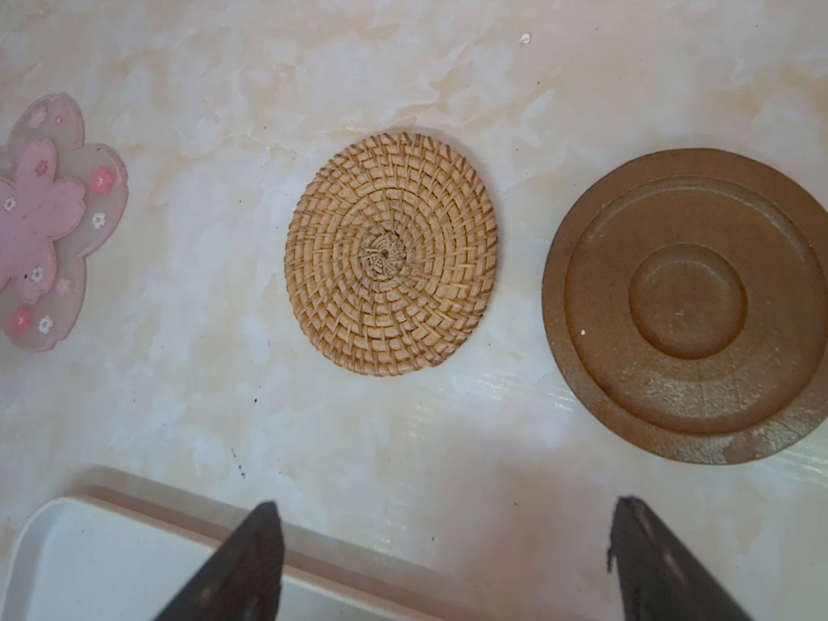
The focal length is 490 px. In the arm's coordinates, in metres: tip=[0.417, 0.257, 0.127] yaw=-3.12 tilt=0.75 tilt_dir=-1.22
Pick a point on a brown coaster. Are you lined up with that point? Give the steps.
Brown coaster: at (702, 286)
Going straight down, the gripper lands at: (520, 457)
Error right in the picture ≈ 0.071 m
Error up in the picture ≈ 0.061 m
Picture right, in the arm's axes = (cos(yaw), sin(yaw)) = (cos(-3.12), sin(-3.12)) = (-1.000, -0.022)
Picture up, in the arm's axes = (-sin(yaw), cos(yaw)) = (0.022, -1.000)
Move = error right × picture right + error up × picture up = 0.071 × (-1.000, -0.022) + 0.061 × (0.022, -1.000) = (-0.070, -0.063) m
New position = tip + move = (0.417, 0.257) + (-0.070, -0.063) = (0.347, 0.194) m
Length of the move = √((-0.070)² + (-0.063)²) = 0.094 m
Lined up (within 0.02 m)? 0.094 ≥ 0.02, so no
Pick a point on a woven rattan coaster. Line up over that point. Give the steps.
Woven rattan coaster: at (394, 226)
Going straight down, the gripper lands at: (520, 457)
Error right in the picture ≈ -0.055 m
Error up in the picture ≈ 0.094 m
Picture right, in the arm's axes = (cos(yaw), sin(yaw)) = (cos(-3.12), sin(-3.12)) = (-1.000, -0.022)
Picture up, in the arm's axes = (-sin(yaw), cos(yaw)) = (0.022, -1.000)
Move = error right × picture right + error up × picture up = -0.055 × (-1.000, -0.022) + 0.094 × (0.022, -1.000) = (0.057, -0.093) m
New position = tip + move = (0.417, 0.257) + (0.057, -0.093) = (0.474, 0.164) m
Length of the move = √(0.057² + (-0.093)²) = 0.109 m
Already lined up (within 0.02 m)? 0.109 ≥ 0.02, so no
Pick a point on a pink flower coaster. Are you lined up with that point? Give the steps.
Pink flower coaster: at (38, 196)
Going straight down, the gripper lands at: (520, 457)
Error right in the picture ≈ -0.298 m
Error up in the picture ≈ 0.132 m
Picture right, in the arm's axes = (cos(yaw), sin(yaw)) = (cos(-3.12), sin(-3.12)) = (-1.000, -0.022)
Picture up, in the arm's axes = (-sin(yaw), cos(yaw)) = (0.022, -1.000)
Move = error right × picture right + error up × picture up = -0.298 × (-1.000, -0.022) + 0.132 × (0.022, -1.000) = (0.301, -0.125) m
New position = tip + move = (0.417, 0.257) + (0.301, -0.125) = (0.718, 0.132) m
Length of the move = √(0.301² + (-0.125)²) = 0.326 m
Lined up (within 0.02 m)? 0.326 ≥ 0.02, so no
